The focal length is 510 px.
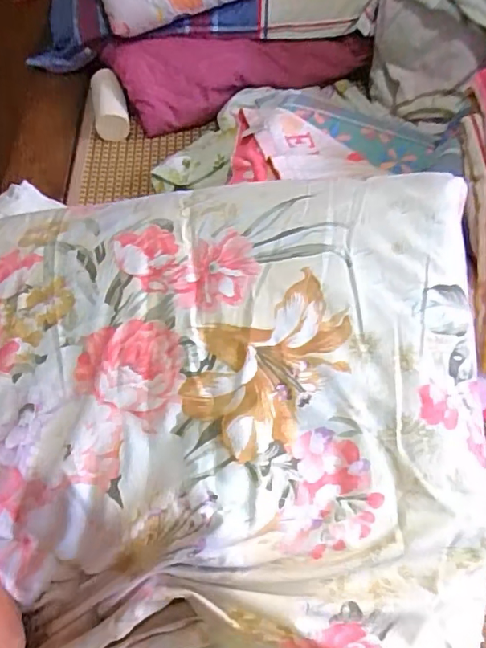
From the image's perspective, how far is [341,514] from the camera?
409mm

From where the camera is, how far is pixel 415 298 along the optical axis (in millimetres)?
460

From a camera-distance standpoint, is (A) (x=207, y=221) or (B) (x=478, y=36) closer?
(A) (x=207, y=221)

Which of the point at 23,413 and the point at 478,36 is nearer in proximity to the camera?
the point at 23,413

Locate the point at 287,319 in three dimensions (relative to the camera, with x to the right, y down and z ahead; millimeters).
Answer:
(36, -2, 447)

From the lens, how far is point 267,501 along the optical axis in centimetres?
40.0

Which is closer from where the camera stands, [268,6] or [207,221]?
[207,221]

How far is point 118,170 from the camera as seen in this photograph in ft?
3.023

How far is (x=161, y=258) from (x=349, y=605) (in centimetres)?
33.6

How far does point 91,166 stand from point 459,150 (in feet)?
1.952

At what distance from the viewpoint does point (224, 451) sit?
0.411 m

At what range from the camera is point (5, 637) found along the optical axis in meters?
0.373

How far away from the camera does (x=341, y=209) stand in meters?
0.485

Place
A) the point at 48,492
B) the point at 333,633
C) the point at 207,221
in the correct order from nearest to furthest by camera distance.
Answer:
the point at 333,633 < the point at 48,492 < the point at 207,221

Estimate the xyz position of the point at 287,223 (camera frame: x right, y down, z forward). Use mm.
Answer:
(38, -90, 484)

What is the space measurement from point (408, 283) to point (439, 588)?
0.822 ft

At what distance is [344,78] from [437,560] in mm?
842

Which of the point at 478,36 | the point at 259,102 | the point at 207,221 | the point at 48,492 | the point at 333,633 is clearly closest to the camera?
the point at 333,633

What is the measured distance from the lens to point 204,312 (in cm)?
45.7

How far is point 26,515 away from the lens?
0.438 m

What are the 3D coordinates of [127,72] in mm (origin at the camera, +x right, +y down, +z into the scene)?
(-197, -415, 872)

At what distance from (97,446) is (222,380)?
126 millimetres

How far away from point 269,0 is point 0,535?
2.955ft
